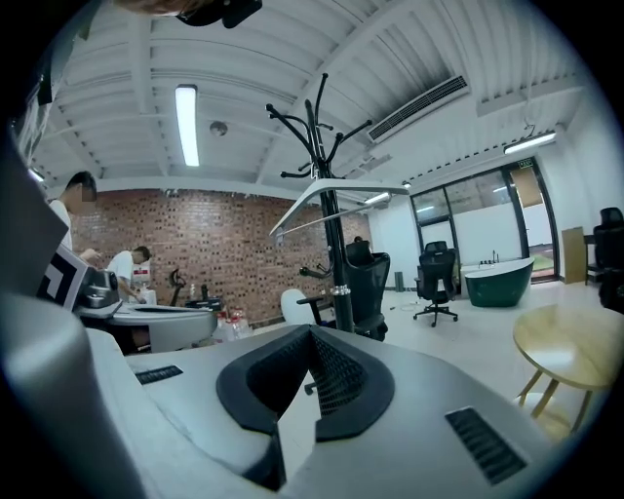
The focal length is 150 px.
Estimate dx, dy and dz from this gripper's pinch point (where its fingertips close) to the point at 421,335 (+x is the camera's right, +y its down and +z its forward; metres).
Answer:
(2.210, 1.725, 2.061)

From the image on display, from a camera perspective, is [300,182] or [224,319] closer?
[224,319]

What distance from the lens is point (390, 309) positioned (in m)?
3.816

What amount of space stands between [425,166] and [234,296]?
722.2 centimetres

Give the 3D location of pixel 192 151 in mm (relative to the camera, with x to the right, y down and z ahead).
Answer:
(-2112, -1698, 1978)

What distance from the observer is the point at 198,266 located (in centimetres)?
295.9

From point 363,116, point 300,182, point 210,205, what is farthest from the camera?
point 300,182

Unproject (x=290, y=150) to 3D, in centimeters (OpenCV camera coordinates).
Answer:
(-46.0, -233.1, 325.0)

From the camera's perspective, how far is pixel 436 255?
94.33 inches

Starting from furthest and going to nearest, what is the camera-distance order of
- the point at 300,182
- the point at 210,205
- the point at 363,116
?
the point at 300,182 > the point at 210,205 > the point at 363,116

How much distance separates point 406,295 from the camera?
186.22 inches

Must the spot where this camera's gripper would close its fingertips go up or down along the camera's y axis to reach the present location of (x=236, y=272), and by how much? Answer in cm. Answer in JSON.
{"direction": "down", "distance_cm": 64.2}

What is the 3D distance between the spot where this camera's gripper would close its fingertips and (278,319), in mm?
4312

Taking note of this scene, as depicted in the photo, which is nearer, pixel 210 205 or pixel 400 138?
pixel 400 138

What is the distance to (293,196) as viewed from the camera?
4769mm

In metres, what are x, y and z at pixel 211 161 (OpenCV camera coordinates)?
(-2.552, -2.187, 3.116)

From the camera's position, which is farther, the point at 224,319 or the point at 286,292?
the point at 286,292

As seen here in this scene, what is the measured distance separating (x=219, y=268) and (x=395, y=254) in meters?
6.563

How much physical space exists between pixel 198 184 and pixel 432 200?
813.7 centimetres

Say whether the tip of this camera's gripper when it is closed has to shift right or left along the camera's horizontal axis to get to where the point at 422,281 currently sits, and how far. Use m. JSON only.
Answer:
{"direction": "right", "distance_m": 2.534}

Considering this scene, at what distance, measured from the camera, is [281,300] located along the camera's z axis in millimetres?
3871

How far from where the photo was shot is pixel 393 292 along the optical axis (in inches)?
212.66

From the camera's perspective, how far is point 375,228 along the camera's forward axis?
6741 millimetres

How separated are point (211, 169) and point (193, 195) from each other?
0.935m

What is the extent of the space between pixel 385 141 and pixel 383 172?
2150mm

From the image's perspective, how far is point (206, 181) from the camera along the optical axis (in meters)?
3.322

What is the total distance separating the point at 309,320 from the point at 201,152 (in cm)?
492.0
